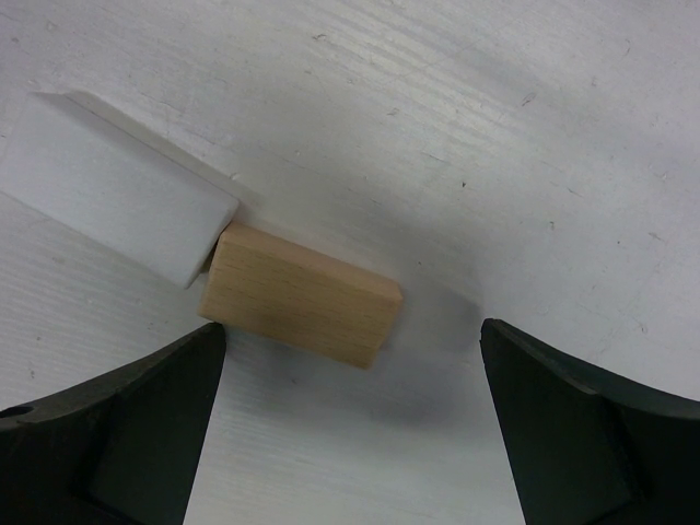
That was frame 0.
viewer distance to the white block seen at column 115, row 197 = 12.0 centimetres
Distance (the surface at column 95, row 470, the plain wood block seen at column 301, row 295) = 6.8 centimetres
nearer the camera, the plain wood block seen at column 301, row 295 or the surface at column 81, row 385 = the surface at column 81, row 385
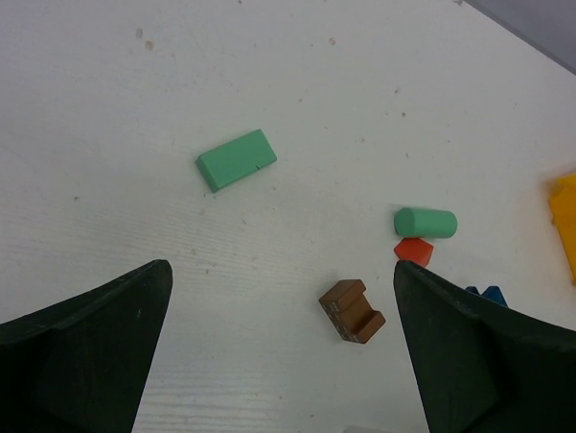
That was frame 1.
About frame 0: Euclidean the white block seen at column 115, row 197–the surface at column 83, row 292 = 4.3 centimetres
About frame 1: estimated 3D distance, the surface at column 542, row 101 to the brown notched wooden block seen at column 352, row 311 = 48.5 centimetres
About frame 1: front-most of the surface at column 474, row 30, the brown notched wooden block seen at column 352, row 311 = the brown notched wooden block seen at column 352, row 311
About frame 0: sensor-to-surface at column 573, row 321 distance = 15.6 centimetres
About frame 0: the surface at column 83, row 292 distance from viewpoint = 14.3 centimetres
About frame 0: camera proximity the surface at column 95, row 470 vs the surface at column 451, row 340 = the surface at column 95, row 470
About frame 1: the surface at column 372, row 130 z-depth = 38.5 centimetres
